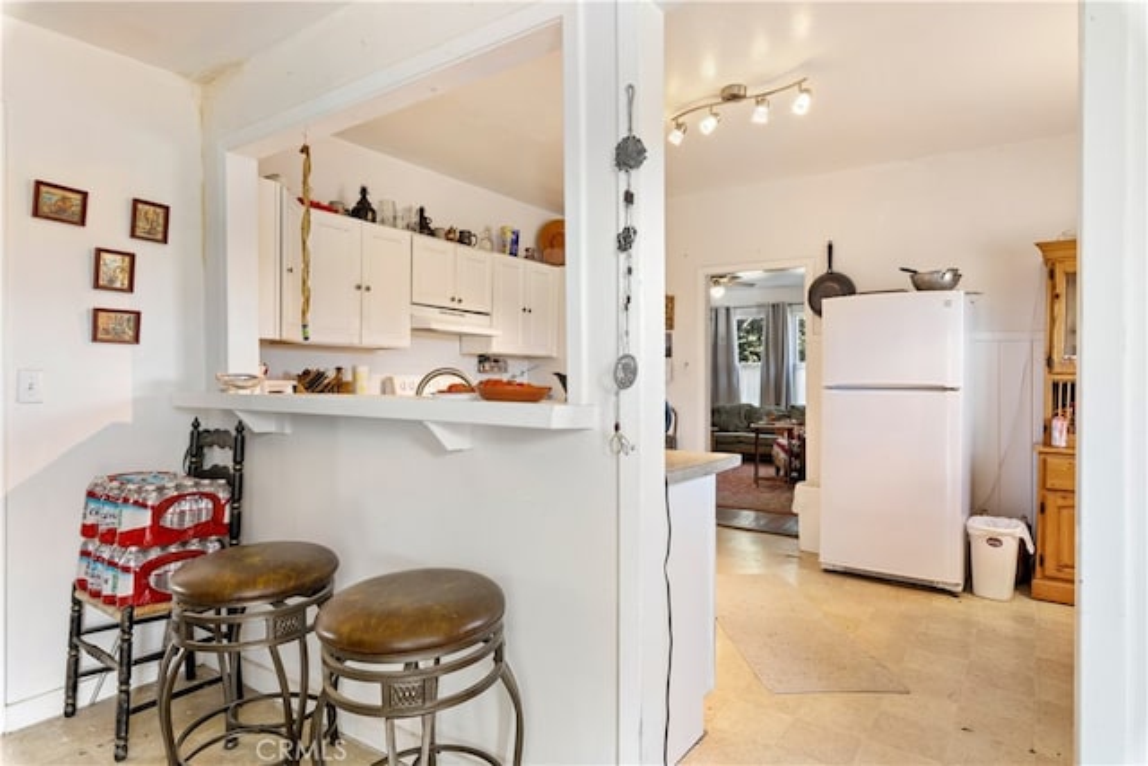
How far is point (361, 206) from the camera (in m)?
3.44
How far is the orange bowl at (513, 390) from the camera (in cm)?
165.5
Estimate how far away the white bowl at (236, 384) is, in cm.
233.6
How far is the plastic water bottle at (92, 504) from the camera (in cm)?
223.2
